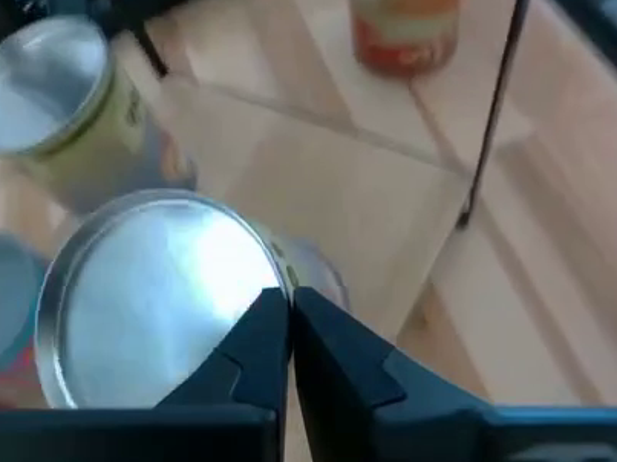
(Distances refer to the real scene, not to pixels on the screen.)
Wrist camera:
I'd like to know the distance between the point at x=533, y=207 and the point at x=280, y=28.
19.7 centimeters
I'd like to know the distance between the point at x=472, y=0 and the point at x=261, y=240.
27.7 centimeters
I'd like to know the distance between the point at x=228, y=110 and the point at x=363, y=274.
11.8 centimeters
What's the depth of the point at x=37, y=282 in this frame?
18.8 centimeters
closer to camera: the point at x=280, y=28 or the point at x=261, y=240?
The point at x=261, y=240
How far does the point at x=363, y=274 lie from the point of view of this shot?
22.0 centimeters
